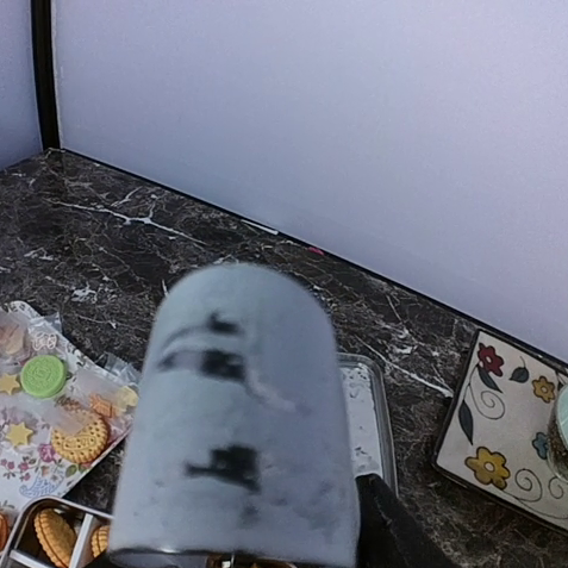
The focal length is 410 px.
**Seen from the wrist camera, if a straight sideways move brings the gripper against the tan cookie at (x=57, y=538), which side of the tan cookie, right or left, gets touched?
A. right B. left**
A. right

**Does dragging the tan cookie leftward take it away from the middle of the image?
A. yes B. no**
A. yes

